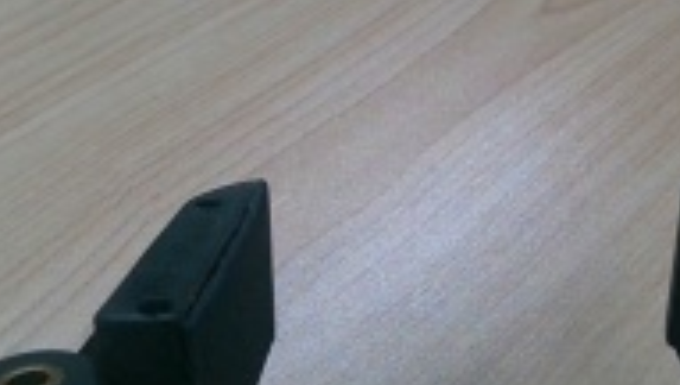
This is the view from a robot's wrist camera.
depth reading for the spot at (x=1, y=98) (cm) = 17.4
the spot at (x=432, y=194) depth estimate (cm) = 15.4
the spot at (x=354, y=326) observed depth (cm) = 13.7
estimated depth of the spot at (x=119, y=69) (cm) = 17.9
depth at the spot at (x=631, y=147) (cm) = 16.0
the spot at (x=161, y=87) depth estimate (cm) = 17.5
real distance the spot at (x=432, y=194) to the spot at (x=357, y=140) (cm) = 2.1
